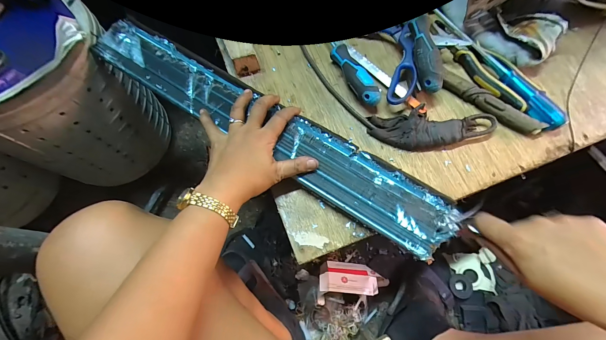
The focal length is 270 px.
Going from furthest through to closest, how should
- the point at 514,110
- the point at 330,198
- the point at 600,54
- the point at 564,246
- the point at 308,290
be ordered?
the point at 308,290
the point at 600,54
the point at 514,110
the point at 330,198
the point at 564,246

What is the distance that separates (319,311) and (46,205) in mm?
711

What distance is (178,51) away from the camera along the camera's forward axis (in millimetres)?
408

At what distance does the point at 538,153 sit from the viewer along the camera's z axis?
1.226 ft

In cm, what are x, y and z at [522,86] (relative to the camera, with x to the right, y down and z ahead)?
(31.6, -12.0, 38.3)

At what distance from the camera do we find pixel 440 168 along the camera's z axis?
369 millimetres

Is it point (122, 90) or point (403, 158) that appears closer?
point (403, 158)

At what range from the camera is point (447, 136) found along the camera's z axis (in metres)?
0.36

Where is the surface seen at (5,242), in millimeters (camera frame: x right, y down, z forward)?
(-381, 93, 341)

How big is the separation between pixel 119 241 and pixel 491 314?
695mm

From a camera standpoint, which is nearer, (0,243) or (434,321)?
(0,243)

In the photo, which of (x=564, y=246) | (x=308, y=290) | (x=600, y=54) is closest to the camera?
(x=564, y=246)

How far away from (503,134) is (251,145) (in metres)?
0.36

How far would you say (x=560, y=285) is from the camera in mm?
228

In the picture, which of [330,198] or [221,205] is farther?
[330,198]

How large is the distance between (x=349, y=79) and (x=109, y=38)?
0.38 meters

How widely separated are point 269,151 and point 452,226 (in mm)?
240

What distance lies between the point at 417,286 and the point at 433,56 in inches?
17.46

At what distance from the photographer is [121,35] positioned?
41.4cm

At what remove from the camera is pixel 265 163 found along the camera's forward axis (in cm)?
31.8

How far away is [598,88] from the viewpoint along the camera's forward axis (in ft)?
1.32

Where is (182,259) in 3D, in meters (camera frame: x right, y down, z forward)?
(-0.103, 0.077, 0.228)

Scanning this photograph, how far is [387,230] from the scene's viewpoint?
322 mm
